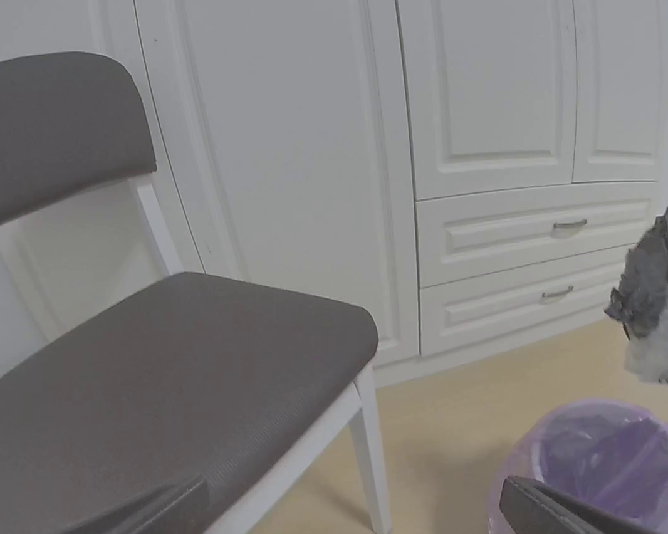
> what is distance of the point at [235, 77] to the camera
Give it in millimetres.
468 millimetres.
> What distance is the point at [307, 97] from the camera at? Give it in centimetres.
49.9 centimetres.
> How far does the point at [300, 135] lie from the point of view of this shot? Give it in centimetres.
51.9 centimetres.
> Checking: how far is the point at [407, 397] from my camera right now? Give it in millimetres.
727 millimetres.
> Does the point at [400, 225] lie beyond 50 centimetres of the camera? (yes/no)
Yes.
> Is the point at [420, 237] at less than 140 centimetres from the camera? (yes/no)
Yes.
